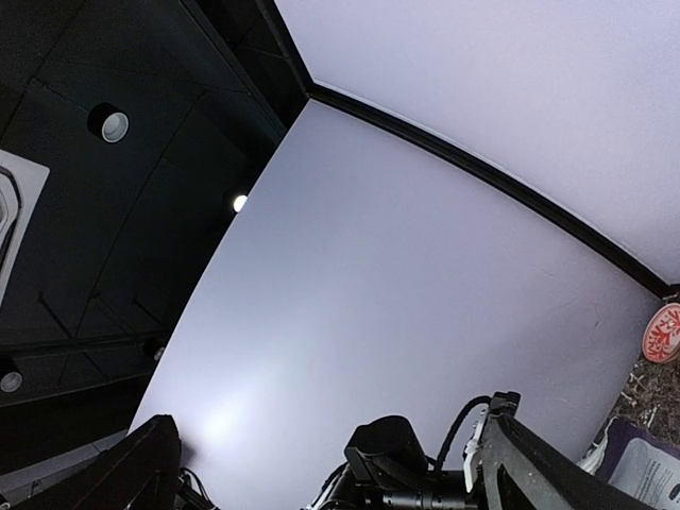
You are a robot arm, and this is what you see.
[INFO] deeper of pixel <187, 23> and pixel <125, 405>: Pixel <125, 405>.
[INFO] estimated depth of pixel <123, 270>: 9.1 feet.
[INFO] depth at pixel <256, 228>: 2.6 feet.
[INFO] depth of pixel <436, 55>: 1.6 feet.
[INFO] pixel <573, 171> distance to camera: 1.7 feet.
